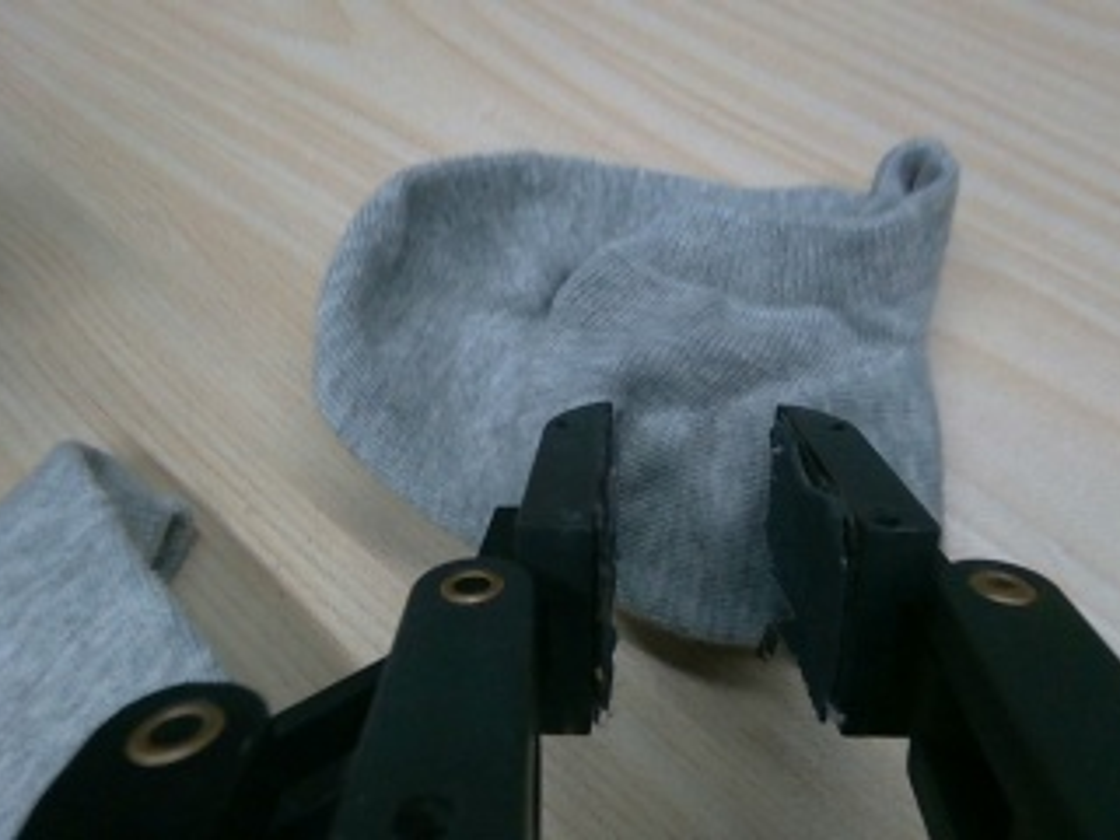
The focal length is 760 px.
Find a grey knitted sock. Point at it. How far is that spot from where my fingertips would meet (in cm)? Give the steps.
Where the fingertips would meet: at (689, 464), depth: about 11.2 cm
Grey knitted sock: at (551, 285), depth: about 13.0 cm
Forward = object depth - fingertip depth = 13.0 - 11.2 = 1.8 cm
Right of the fingertips: about -2.2 cm
Down from the fingertips: about -2.9 cm
Distance = sqrt(forward^2 + right^2 + down^2) = sqrt(1.8^2 + (-2.2)^2 + (-2.9)^2) = 4.1 cm
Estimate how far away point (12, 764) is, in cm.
9.4
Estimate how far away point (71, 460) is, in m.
0.111
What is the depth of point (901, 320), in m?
0.103
